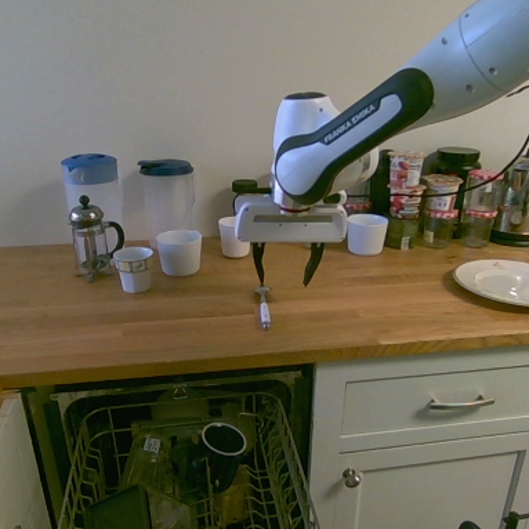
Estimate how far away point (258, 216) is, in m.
0.96
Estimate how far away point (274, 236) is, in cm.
98.3
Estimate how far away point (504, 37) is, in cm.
59.4
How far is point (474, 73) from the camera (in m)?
0.63
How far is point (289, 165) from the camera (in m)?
0.78
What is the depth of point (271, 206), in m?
0.95
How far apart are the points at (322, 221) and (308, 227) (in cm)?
2.6
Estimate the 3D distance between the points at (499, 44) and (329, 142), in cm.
22.3
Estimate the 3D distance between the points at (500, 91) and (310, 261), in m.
0.45
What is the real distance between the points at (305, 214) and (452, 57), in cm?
37.8
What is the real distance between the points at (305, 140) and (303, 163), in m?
0.03
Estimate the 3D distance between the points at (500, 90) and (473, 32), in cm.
7.7
